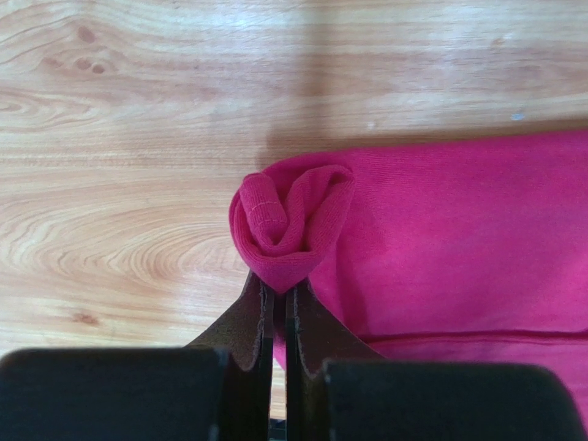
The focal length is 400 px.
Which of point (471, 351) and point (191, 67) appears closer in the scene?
point (191, 67)

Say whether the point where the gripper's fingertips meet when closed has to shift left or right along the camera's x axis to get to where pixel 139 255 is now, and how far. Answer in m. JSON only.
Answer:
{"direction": "left", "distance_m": 0.073}

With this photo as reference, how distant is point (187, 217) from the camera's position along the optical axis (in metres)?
0.178

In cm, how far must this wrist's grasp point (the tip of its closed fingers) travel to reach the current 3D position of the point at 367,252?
4.3

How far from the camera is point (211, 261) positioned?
0.643ft

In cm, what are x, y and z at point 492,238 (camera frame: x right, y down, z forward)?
(7.9, 0.7, 16.1)

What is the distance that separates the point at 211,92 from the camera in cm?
13.9

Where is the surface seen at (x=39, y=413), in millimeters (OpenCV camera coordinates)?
(-20, 15, 29)

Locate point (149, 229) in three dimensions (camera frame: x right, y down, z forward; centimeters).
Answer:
(-6.9, 0.4, 18.6)

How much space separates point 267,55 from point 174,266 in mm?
118

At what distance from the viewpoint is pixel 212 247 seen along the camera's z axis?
189mm

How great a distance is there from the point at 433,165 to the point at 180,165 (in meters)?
0.097

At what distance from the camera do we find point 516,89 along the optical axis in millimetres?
127

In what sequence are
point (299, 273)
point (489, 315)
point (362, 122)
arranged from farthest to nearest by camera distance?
point (489, 315) → point (362, 122) → point (299, 273)

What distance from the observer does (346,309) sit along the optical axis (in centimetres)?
19.6

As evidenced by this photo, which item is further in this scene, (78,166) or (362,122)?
(78,166)

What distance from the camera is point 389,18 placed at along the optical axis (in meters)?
0.118

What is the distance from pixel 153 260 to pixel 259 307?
117mm

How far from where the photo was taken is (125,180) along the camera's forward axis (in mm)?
168

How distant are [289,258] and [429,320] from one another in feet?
0.376

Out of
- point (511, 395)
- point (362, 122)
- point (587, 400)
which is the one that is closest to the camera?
point (511, 395)

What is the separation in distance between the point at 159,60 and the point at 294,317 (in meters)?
0.098

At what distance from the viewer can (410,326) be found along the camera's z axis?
0.202 meters

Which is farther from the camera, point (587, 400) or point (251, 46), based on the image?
point (587, 400)

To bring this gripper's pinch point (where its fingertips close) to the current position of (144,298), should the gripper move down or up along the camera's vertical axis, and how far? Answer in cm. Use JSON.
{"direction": "down", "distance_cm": 2.4}

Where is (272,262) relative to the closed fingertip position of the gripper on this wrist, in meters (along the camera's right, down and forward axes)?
(-0.002, -0.008, -0.036)

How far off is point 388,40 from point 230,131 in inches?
2.46
